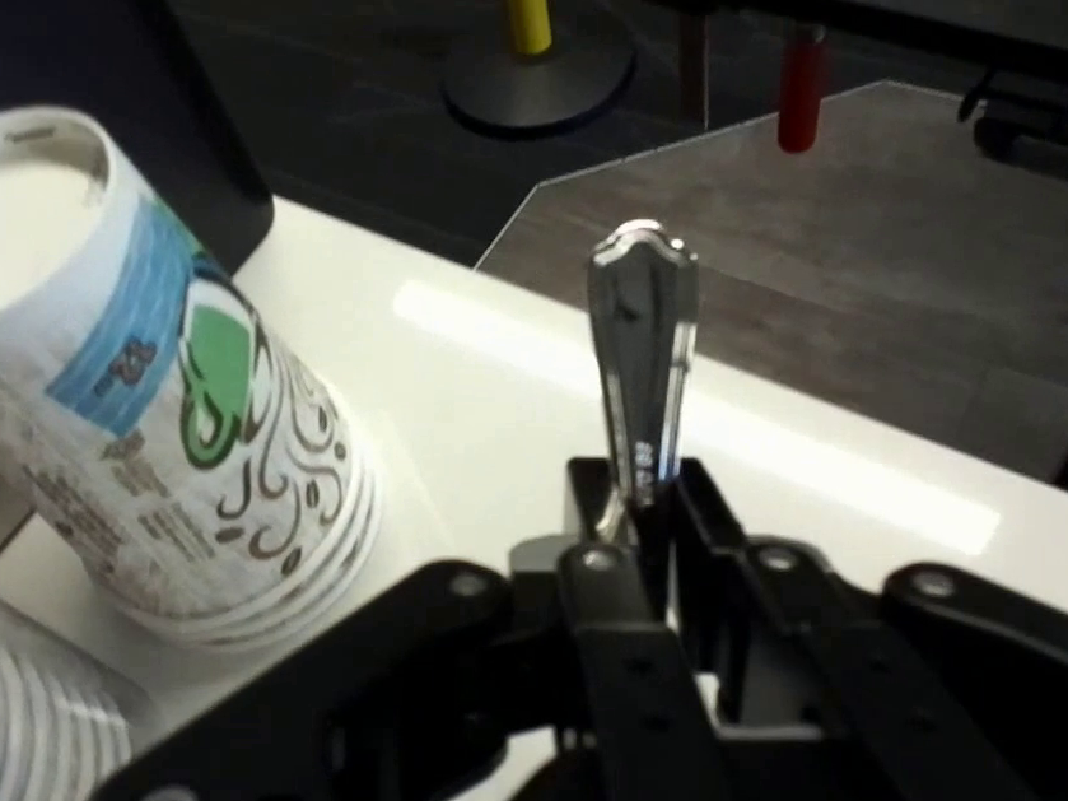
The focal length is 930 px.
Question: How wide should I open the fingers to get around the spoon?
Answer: Roughly 1.6 centimetres.

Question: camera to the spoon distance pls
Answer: Roughly 16.2 centimetres.

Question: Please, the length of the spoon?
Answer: Roughly 5.1 centimetres.

